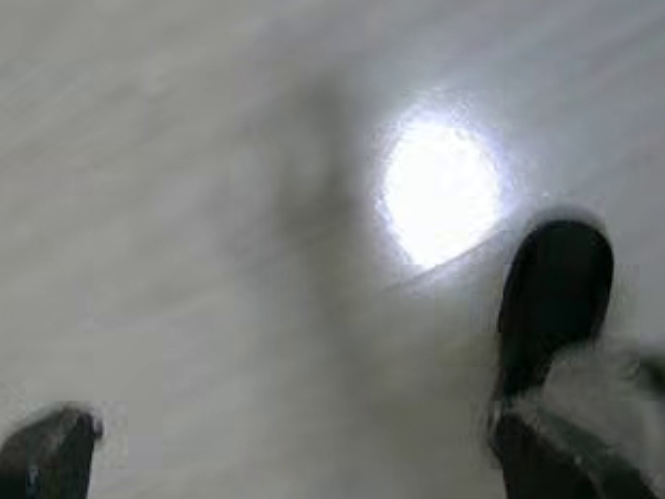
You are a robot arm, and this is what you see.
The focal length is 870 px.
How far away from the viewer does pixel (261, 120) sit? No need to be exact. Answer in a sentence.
The range from the camera to pixel (261, 120) is 0.62 metres.
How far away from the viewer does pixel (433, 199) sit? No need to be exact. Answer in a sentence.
The range from the camera to pixel (433, 199) is 0.62 metres.
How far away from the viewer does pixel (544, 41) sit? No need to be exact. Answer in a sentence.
The range from the camera to pixel (544, 41) is 0.61 metres.
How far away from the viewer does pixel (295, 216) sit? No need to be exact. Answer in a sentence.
The range from the camera to pixel (295, 216) is 0.62 metres.
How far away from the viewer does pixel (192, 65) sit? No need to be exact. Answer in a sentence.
The range from the camera to pixel (192, 65) is 0.61 metres.
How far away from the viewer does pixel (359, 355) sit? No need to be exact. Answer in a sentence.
The range from the camera to pixel (359, 355) is 0.63 metres.
